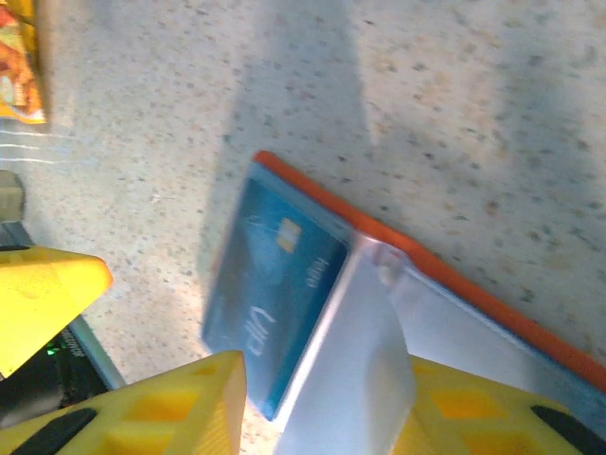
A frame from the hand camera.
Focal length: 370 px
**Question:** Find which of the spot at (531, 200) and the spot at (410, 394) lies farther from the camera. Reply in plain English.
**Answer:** The spot at (531, 200) is the farther one.

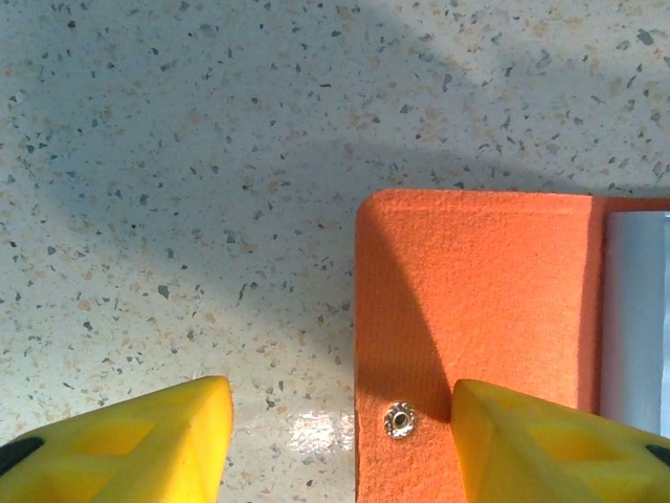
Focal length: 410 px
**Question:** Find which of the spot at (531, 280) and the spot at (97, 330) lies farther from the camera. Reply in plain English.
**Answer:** The spot at (97, 330) is the farther one.

